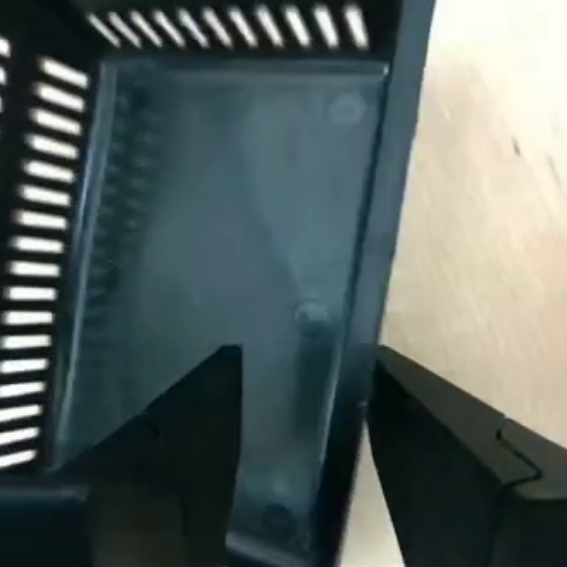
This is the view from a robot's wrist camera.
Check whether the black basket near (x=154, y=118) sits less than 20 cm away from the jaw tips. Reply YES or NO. YES
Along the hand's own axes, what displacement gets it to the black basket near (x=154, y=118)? 3.7 cm to the left / 4.3 cm up / 6.5 cm forward
